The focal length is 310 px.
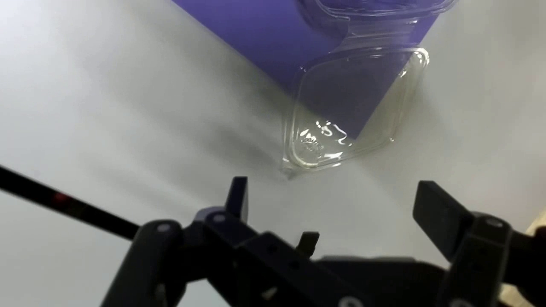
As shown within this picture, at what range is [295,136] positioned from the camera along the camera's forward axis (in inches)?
13.74

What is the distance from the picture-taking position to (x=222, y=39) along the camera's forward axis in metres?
0.278

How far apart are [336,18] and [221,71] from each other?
0.432ft

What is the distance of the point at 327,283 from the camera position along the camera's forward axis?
75mm

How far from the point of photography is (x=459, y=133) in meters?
0.481

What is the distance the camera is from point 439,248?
0.137 m

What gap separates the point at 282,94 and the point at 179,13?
0.397ft

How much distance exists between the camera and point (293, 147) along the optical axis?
0.354 metres

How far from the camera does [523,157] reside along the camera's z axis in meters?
0.599

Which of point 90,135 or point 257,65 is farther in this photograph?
point 257,65

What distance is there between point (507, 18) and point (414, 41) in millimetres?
175

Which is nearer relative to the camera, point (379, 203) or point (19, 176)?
point (19, 176)

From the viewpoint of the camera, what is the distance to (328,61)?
332mm

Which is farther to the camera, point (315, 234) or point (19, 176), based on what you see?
point (315, 234)

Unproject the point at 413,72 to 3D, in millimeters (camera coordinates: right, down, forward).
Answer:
(174, -104, 392)

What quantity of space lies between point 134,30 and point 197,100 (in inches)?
2.93

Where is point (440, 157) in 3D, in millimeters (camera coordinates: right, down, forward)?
(256, 4, 482)
